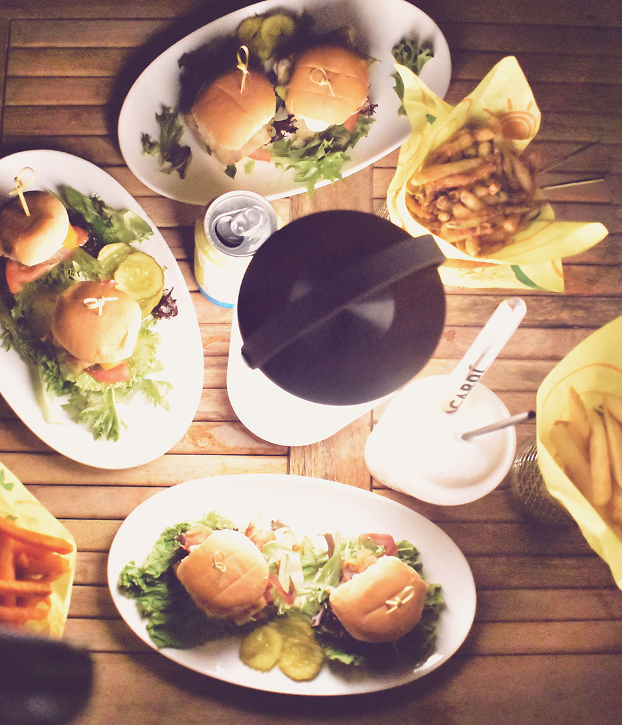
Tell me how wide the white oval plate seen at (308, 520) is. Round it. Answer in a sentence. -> The real width of the white oval plate seen at (308, 520) is roughly 18 cm.
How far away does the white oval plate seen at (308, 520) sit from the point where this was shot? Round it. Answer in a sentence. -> Looking through the camera, the white oval plate seen at (308, 520) is about 72 cm away.
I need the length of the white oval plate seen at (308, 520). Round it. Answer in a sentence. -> Taking its longest dimension, the white oval plate seen at (308, 520) measures about 30 cm.
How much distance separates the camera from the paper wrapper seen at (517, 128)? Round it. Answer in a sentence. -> The z-distance from the camera to the paper wrapper seen at (517, 128) is 71 cm.
